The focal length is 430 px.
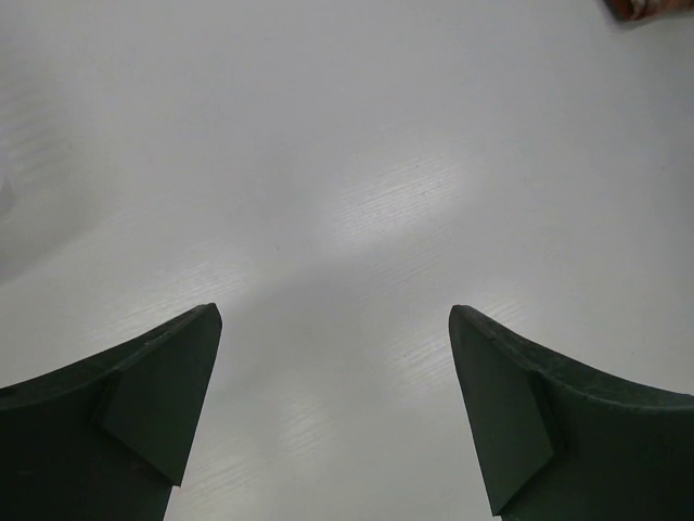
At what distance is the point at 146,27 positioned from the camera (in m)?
0.346

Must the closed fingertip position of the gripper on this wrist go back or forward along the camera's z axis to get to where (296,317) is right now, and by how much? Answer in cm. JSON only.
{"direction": "forward", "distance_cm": 21.0}

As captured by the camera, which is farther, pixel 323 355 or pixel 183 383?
pixel 323 355

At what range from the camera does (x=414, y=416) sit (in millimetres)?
377

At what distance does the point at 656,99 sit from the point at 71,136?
1.881 feet

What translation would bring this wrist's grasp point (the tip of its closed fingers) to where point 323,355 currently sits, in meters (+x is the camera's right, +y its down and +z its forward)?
(-0.017, 0.060, 0.213)

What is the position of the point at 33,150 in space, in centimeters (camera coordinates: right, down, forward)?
(-24.4, -8.9, 32.3)

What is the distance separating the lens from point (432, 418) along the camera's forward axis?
381 millimetres

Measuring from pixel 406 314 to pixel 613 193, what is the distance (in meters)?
0.259

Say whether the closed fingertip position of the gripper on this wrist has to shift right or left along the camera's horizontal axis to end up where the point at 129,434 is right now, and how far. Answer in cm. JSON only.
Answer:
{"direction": "left", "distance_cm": 4.2}

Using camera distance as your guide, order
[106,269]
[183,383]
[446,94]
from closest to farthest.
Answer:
[183,383]
[106,269]
[446,94]

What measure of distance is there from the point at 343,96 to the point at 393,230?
0.422ft

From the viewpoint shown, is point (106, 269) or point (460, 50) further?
point (460, 50)

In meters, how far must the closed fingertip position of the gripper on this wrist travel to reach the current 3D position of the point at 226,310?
0.221

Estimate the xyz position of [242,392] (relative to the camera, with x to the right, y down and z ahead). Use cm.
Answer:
(-8.8, 10.3, 34.6)

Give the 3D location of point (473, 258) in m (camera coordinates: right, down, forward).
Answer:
(0.116, -0.007, 0.398)

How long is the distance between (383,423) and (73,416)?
32.7cm

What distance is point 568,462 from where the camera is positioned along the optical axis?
7.1cm

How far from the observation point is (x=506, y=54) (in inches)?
16.44

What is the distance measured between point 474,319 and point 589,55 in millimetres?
448

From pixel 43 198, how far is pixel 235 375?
0.201 m

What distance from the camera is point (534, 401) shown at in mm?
84

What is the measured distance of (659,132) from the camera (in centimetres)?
45.6

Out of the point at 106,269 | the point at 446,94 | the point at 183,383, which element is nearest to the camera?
the point at 183,383

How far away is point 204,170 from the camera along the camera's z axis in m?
0.350

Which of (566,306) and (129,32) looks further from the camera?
(566,306)

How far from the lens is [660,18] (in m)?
0.465
